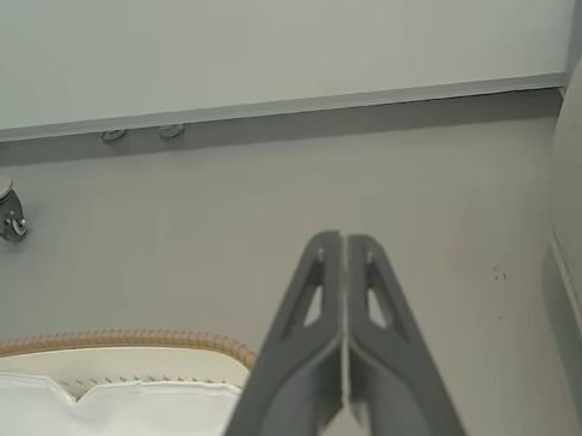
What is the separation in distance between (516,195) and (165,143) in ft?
1.671

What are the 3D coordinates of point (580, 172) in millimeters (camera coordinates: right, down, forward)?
(206, -32, 409)

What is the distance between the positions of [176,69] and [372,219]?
31.7 centimetres

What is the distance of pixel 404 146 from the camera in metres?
0.794

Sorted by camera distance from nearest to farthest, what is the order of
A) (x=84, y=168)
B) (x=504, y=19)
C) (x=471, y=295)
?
(x=471, y=295) → (x=504, y=19) → (x=84, y=168)

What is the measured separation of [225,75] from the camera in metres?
0.762

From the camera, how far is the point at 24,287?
0.746 m

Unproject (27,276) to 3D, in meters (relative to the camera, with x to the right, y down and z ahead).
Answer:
(-0.328, 0.072, 0.757)

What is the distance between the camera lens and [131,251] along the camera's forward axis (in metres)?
0.751

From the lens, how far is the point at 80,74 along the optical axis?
2.548 feet

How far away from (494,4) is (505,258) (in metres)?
0.294

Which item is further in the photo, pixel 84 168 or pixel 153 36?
pixel 84 168

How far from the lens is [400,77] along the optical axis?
0.744m

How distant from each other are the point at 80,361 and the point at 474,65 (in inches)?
21.86

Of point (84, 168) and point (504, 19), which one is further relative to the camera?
point (84, 168)

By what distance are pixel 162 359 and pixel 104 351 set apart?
46 mm

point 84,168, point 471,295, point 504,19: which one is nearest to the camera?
point 471,295

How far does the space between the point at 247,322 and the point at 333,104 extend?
31.5 cm

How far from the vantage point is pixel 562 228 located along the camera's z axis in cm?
46.9

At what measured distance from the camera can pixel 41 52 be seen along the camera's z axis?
0.759 meters

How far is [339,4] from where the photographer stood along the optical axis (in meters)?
0.682

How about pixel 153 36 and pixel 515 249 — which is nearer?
pixel 515 249

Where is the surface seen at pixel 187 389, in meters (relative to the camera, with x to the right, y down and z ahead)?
(-0.082, 0.138, 0.485)
